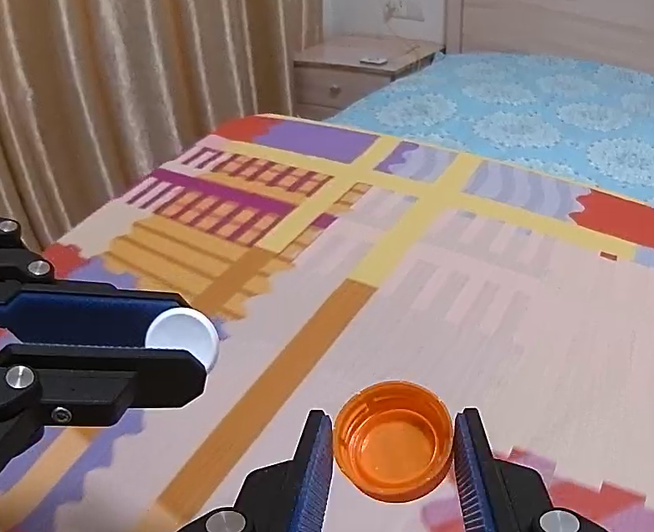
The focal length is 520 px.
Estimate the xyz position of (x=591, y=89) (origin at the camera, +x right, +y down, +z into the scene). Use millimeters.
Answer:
(814, -578, 1406)

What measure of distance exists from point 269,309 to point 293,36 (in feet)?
6.18

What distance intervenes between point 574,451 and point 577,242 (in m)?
0.19

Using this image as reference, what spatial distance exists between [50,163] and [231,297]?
4.167ft

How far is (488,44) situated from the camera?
1844 mm

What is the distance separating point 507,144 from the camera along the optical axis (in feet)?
3.58

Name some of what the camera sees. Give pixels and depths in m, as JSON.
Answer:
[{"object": "orange cap", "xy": [395, 452], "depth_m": 0.119}]

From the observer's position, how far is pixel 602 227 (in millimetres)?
375

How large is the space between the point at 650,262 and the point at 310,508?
35.1 cm

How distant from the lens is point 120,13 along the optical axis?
134.8cm

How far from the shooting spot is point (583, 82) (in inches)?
57.68

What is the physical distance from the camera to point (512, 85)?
144.9 centimetres

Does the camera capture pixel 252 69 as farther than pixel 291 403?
Yes

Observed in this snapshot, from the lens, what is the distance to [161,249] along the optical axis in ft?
1.38

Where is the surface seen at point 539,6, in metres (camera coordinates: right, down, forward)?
(0.753, -0.993, 1.629)

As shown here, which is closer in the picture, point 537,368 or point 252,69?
point 537,368

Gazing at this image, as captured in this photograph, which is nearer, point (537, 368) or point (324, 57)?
point (537, 368)

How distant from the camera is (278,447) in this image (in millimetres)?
263
